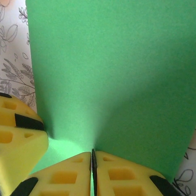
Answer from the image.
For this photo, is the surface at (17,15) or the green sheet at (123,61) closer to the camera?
green sheet at (123,61)
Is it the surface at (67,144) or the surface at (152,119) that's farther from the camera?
surface at (67,144)
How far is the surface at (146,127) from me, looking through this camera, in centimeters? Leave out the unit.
6.8
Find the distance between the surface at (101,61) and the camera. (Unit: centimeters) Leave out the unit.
7.2
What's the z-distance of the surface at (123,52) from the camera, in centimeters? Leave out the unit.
6.5
